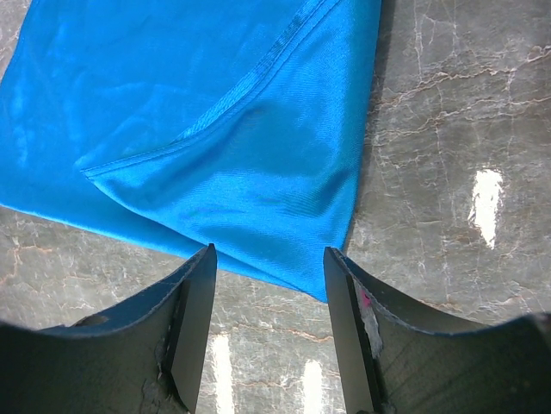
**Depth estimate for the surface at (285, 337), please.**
About 247 mm

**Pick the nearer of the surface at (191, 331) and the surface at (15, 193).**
The surface at (191, 331)

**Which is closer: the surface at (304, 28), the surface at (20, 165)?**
The surface at (304, 28)

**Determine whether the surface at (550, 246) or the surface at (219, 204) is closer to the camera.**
The surface at (550, 246)

